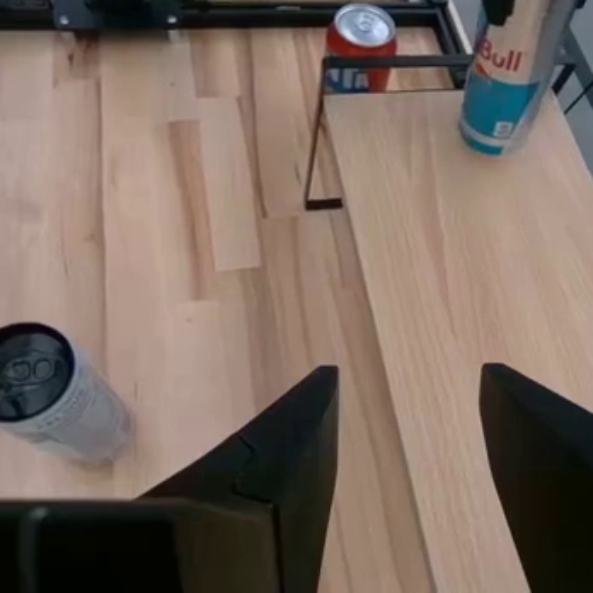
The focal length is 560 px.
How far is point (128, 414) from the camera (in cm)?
41.9
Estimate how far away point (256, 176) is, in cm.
55.1
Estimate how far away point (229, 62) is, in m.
0.61
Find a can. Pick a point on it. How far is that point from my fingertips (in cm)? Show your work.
Where the fingertips would meet: pixel (418, 385), depth ≈ 10.9 cm
Can: pixel (36, 391), depth ≈ 28.6 cm
Ahead = object depth - fingertip depth = 28.6 - 10.9 = 17.7 cm
Right of the fingertips ≈ -18.1 cm
Down from the fingertips ≈ 3.3 cm
Total distance = √(ahead² + right² + down²) = √(17.7² + (-18.1)² + 3.3²) = 25.5 cm
